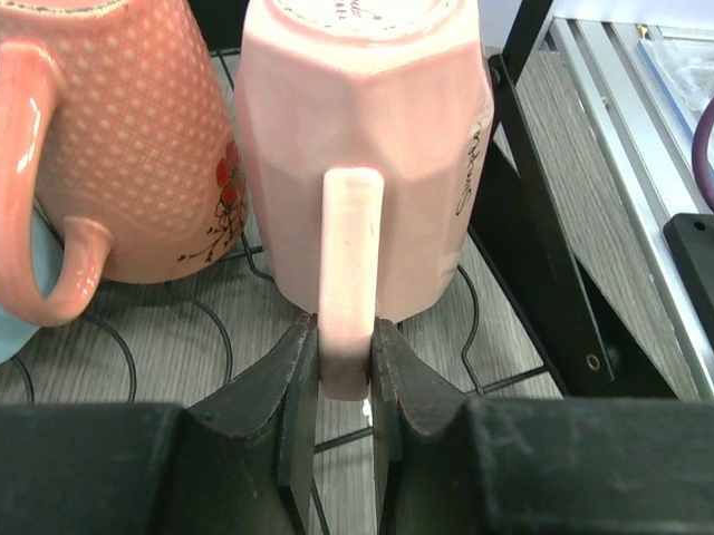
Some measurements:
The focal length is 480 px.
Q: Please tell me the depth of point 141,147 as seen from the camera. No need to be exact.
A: 148 mm
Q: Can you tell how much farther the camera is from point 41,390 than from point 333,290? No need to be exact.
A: 63 mm
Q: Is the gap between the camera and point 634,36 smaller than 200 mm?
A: no
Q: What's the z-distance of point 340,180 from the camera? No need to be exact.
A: 121 mm
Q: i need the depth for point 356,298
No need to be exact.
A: 126 mm
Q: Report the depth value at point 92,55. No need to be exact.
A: 126 mm
